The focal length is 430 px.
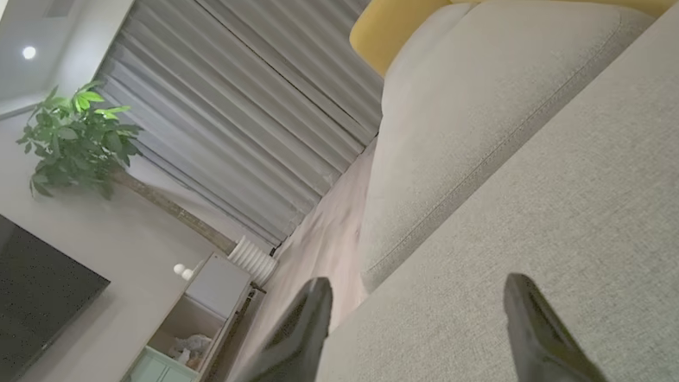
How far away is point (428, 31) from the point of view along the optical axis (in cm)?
211.3

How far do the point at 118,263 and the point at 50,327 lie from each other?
764 millimetres

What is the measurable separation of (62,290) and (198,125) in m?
1.853

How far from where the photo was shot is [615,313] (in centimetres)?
17.5

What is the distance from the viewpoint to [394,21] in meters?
2.757

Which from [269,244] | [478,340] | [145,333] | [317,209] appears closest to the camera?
[478,340]

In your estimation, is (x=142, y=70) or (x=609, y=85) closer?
(x=609, y=85)

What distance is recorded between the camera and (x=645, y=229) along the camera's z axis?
0.193 meters

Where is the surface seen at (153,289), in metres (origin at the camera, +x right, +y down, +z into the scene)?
(-1.303, 0.709, 3.182)

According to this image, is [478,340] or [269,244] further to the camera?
[269,244]

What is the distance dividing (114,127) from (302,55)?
4.879 feet

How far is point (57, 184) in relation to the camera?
334.5cm

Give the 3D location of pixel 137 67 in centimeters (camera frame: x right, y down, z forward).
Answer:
(-162.8, -98.6, 397.5)

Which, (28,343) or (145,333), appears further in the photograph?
(145,333)

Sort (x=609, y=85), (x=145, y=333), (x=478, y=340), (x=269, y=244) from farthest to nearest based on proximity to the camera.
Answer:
(x=269, y=244) > (x=145, y=333) > (x=609, y=85) > (x=478, y=340)

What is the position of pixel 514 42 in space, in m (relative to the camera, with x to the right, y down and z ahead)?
(0.300, -0.255, 0.733)

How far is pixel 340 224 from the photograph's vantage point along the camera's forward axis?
2.712 metres

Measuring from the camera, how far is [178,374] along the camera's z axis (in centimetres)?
237.4

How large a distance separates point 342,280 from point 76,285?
1.787 m

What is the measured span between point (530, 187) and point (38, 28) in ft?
13.410

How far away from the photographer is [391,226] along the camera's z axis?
670mm

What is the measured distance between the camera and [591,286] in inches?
7.75

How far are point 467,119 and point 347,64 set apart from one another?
319.0 cm
